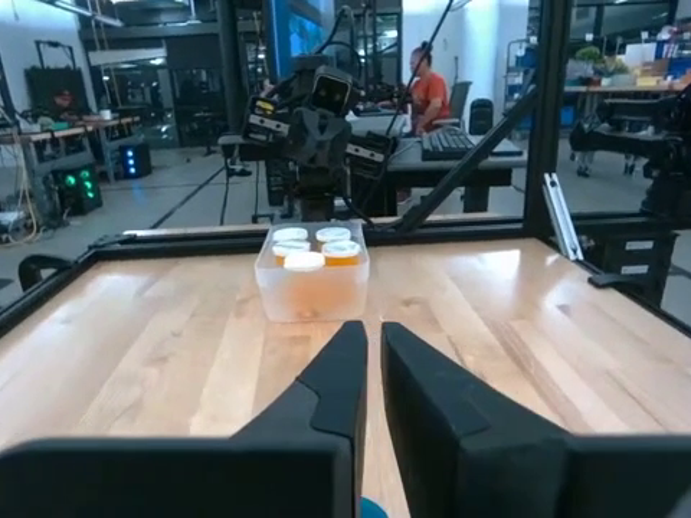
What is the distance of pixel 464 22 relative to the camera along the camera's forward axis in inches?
169.57

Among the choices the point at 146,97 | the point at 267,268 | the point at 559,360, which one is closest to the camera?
the point at 559,360

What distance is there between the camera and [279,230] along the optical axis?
61.3 cm

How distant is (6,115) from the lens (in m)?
3.53

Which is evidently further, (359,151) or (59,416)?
(359,151)

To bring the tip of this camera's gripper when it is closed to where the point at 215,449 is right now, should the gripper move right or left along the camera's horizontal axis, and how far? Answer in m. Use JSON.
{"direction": "left", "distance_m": 0.017}

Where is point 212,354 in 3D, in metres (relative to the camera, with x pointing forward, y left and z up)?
(0.458, 0.132, -0.095)

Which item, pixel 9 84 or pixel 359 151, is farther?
pixel 9 84

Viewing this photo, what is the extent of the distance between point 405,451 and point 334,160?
49.7 centimetres

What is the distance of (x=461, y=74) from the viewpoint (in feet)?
14.54

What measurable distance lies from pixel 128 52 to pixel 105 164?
1226 mm

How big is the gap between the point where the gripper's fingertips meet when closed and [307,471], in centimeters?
7.5

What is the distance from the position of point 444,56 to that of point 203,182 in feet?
8.69

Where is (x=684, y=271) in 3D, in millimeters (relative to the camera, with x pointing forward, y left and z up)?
(2526, -1813, -66)

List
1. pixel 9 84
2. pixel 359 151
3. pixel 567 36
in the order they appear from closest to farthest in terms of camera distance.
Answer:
pixel 359 151 < pixel 567 36 < pixel 9 84

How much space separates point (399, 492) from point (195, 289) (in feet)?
1.35

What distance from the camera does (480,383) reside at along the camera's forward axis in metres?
0.07

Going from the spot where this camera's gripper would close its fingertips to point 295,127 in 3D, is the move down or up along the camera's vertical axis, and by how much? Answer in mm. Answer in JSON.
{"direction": "up", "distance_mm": 176}

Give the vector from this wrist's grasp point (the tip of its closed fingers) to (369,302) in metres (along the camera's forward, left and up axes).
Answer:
(0.453, -0.021, -0.033)

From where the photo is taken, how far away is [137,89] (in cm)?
501.1

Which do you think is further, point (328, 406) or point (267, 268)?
point (267, 268)

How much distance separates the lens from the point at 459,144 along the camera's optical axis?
3.899 ft

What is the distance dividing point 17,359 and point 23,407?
97mm

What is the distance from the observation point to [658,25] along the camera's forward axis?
4413 mm

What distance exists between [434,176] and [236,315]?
28.19 inches

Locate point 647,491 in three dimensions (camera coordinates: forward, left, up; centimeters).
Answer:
(3.7, -2.4, -1.8)

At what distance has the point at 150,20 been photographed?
490.7 cm
